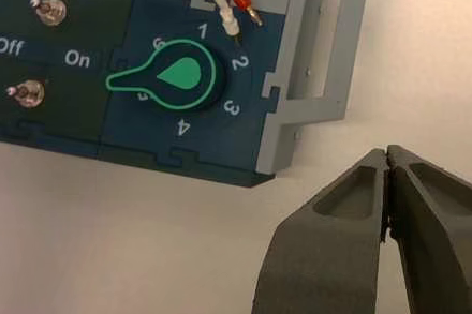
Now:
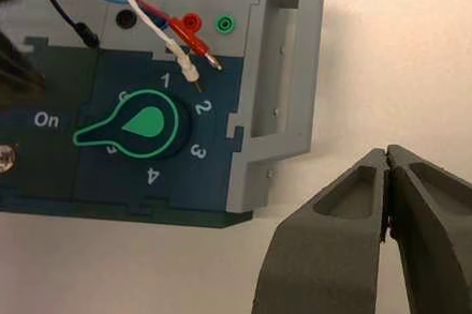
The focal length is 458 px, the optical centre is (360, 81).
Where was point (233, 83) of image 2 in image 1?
[272, 40]
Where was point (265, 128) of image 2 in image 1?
[300, 89]
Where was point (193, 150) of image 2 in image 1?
[226, 106]
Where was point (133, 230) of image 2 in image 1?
[153, 176]
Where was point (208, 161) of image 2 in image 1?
[241, 119]
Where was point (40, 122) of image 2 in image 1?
[70, 61]
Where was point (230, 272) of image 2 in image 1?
[247, 227]
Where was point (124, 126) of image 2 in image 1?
[159, 75]
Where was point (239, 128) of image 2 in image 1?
[275, 88]
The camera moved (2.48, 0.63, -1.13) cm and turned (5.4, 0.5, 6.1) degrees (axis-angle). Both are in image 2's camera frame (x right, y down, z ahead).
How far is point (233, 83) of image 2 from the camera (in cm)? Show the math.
Match in image 1: (272, 40)
Lens distortion: small
Corrected for the turn = (272, 40) rotated by (-5.4, -0.5, -6.1) degrees = (267, 93)
Parallax in x = 267 - 233 = 34 px
Pixels from centre = 267 - 360 = -93 px
Depth = (focal length × move right - pixels from centre × move ahead) / parallax = (458 × 2.48 - (-93) × (-1.13)) / 34 = (1135.84 - 105.09) / 34 = 1030.75 / 34 = 30.3 cm
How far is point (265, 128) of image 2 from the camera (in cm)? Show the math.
Match in image 1: (300, 89)
Lens distortion: small
Corrected for the turn = (300, 89) rotated by (-5.4, -0.5, -6.1) degrees = (299, 139)
Parallax in x = 299 - 265 = 34 px
Pixels from centre = 299 - 360 = -61 px
Depth = (focal length × move right - pixels from centre × move ahead) / parallax = (458 × 2.48 - (-61) × (-1.13)) / 34 = (1135.84 - 68.93) / 34 = 1066.91 / 34 = 31.4 cm
